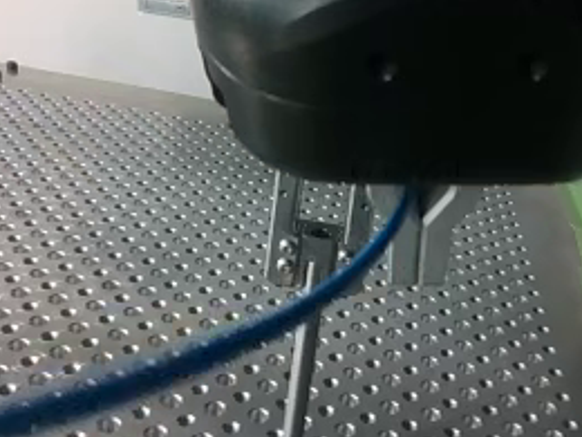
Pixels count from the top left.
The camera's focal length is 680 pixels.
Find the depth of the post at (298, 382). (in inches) Somewhere near 10 in.
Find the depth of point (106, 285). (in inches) Somewhere near 16 in.
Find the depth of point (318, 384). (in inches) Somewhere near 13 in.
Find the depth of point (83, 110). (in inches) Somewhere near 25 in.
